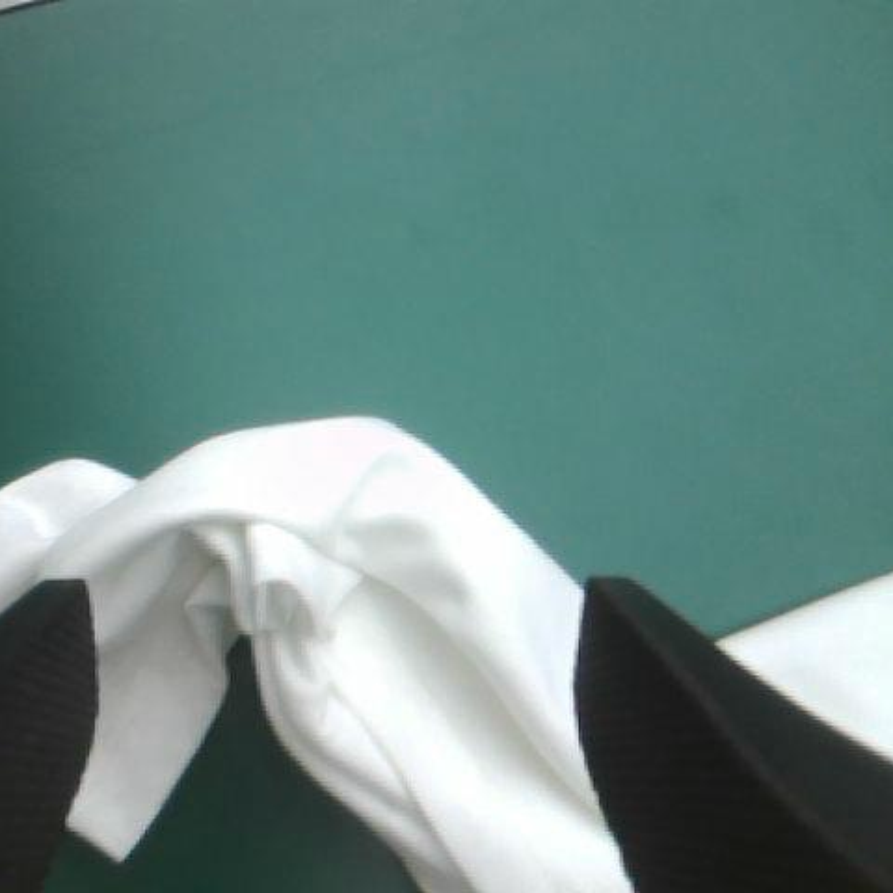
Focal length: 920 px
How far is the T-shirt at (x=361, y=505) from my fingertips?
10.2cm.
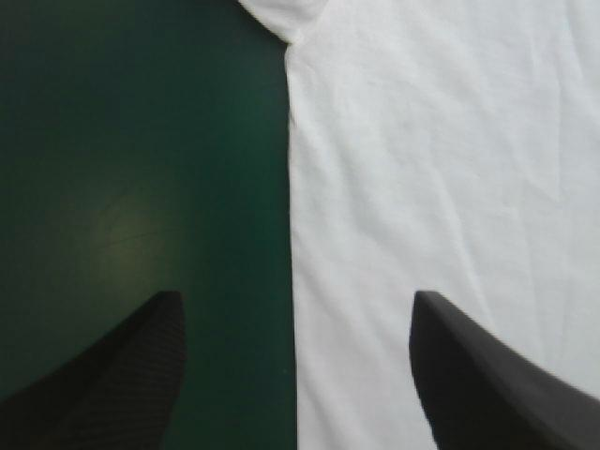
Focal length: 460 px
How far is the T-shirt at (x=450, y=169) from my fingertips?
12.6cm.
